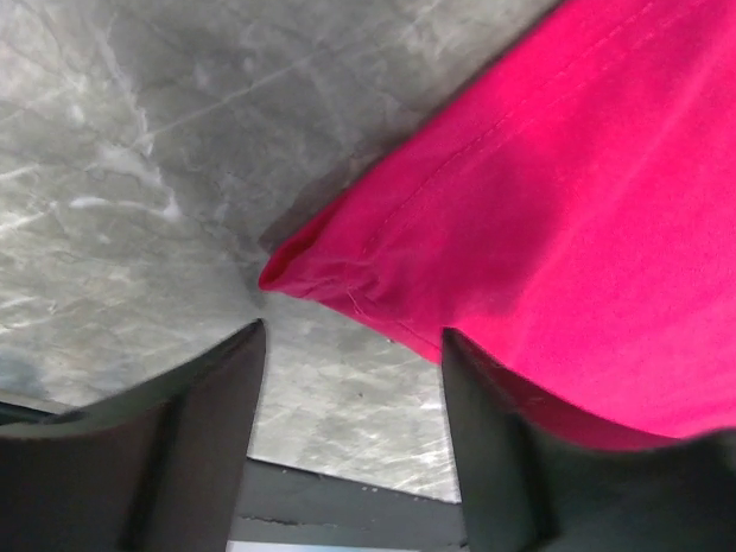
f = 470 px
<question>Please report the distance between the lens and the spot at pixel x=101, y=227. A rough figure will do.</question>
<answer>It's roughly 0.12 metres from the lens.</answer>
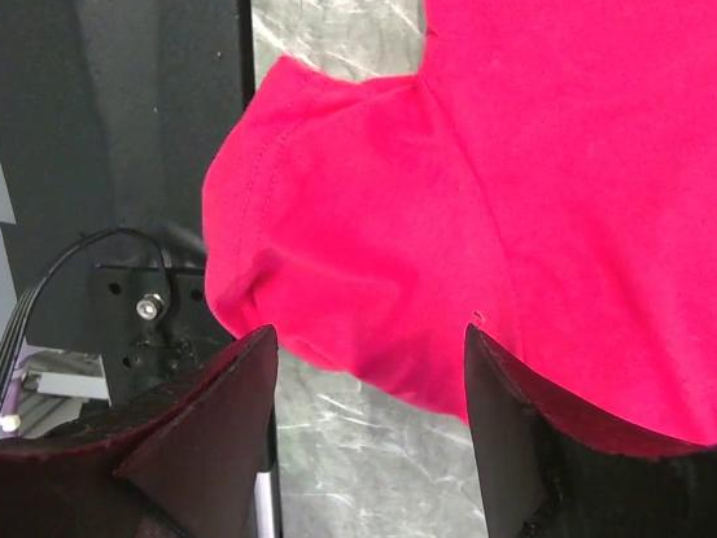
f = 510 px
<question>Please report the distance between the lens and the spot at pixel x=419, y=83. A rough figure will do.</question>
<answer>It's roughly 0.19 metres from the lens.</answer>
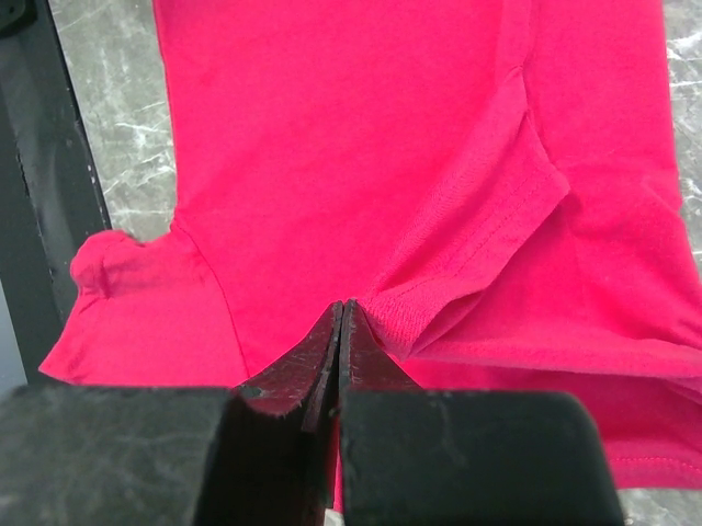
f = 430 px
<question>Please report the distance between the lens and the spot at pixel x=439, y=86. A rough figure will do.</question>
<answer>It's roughly 0.28 metres from the lens.</answer>
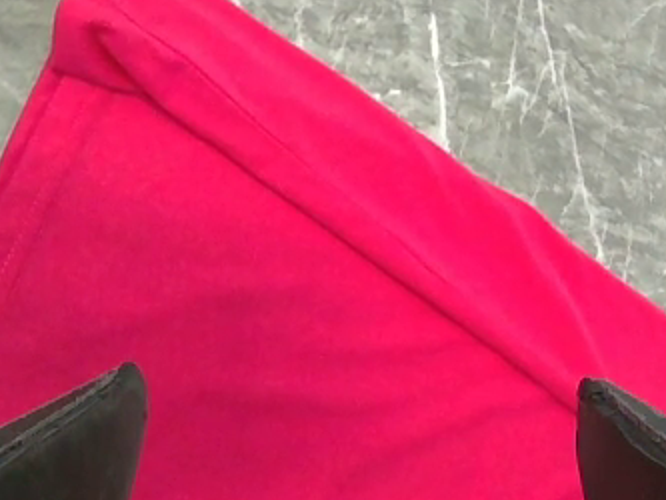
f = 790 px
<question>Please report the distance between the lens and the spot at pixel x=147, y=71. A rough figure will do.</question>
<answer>It's roughly 0.35 metres from the lens.</answer>
